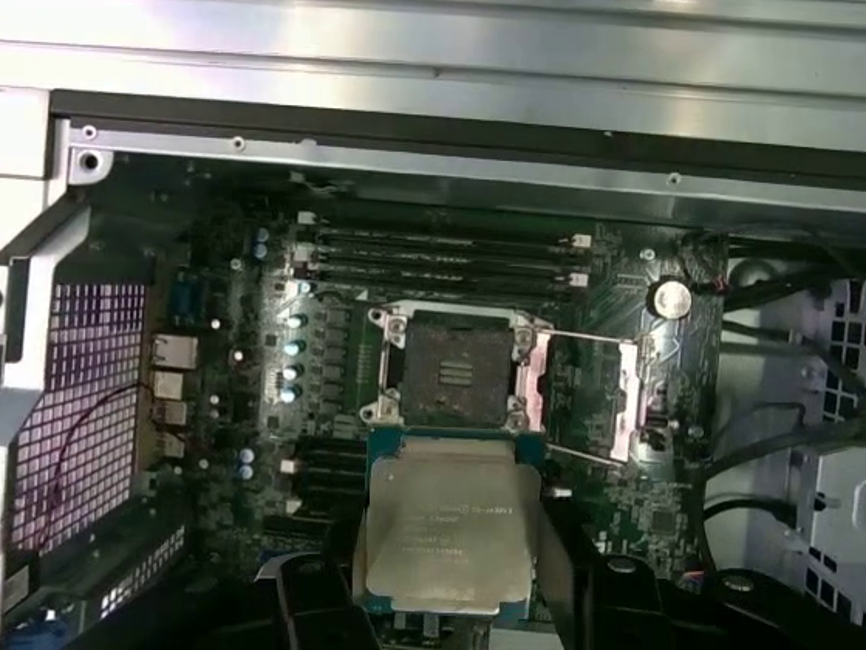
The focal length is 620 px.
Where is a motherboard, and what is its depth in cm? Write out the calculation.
Location: (334, 316)
Edges: (155, 373), (710, 417)
Apparent span = sqrt((710 - 155)**2 + (417 - 373)**2) = 557 px
Physical span ~ 30.3 cm
Distance = focal length * physical span / apparent span = 620 * 30.3 / 557 = 33.7 cm
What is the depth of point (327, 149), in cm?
19.6
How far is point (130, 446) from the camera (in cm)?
31.2
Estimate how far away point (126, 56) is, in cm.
37.3
